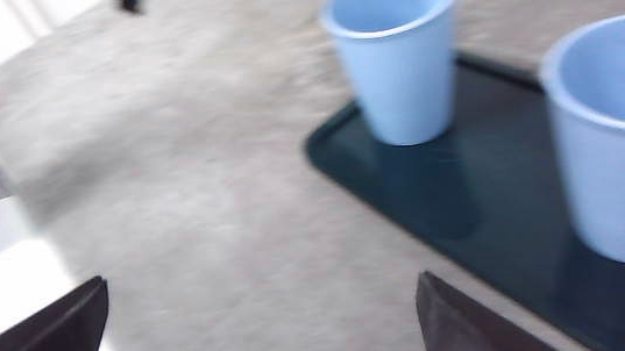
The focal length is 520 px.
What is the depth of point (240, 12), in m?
0.635
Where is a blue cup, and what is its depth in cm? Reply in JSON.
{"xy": [388, 19], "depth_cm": 37.3}
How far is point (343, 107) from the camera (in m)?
0.441
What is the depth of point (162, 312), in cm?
36.2
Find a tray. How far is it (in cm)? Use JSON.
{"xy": [476, 191], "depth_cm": 34.0}
